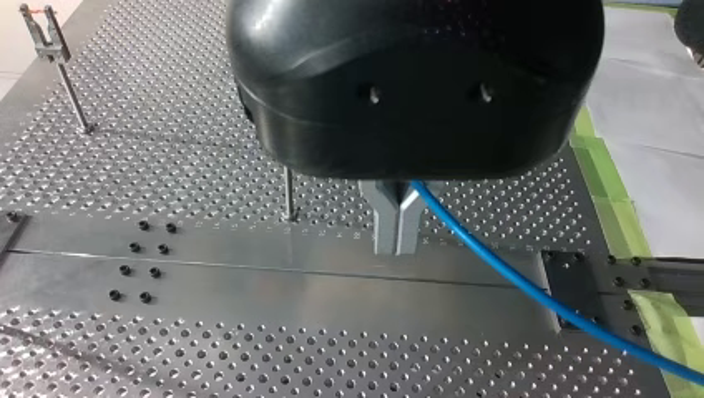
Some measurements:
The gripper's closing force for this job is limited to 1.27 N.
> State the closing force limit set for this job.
1.27 N
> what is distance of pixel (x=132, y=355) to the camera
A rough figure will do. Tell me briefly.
0.47 meters or so.
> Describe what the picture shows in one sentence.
A black rounded device with grey jaws sits above a perforated metal work surface, with a blue cable running off to the lower right.
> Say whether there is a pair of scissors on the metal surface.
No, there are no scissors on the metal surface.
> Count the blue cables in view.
One blue cable.
